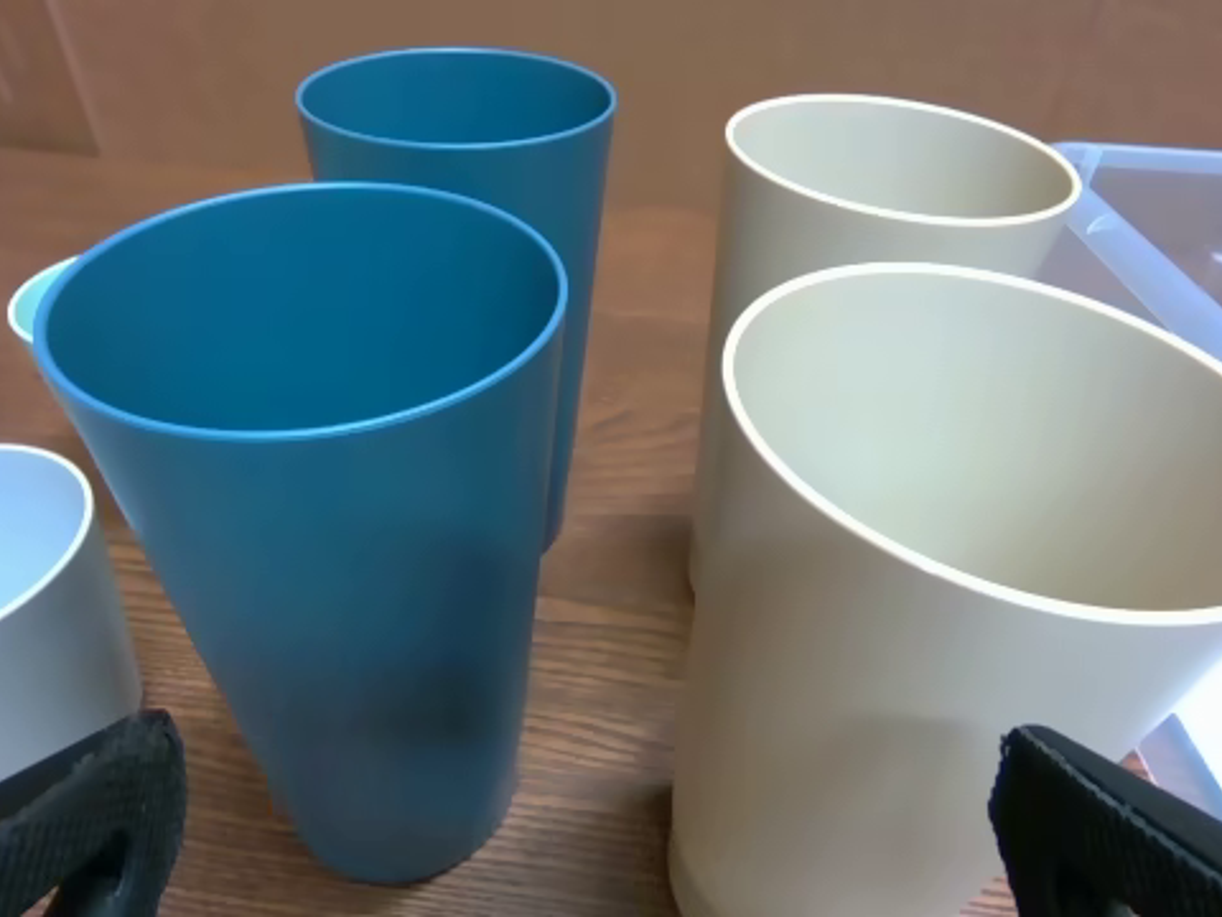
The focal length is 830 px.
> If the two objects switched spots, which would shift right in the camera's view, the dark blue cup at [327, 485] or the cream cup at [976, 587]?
The dark blue cup.
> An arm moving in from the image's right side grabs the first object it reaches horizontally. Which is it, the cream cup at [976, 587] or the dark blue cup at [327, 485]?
The cream cup.
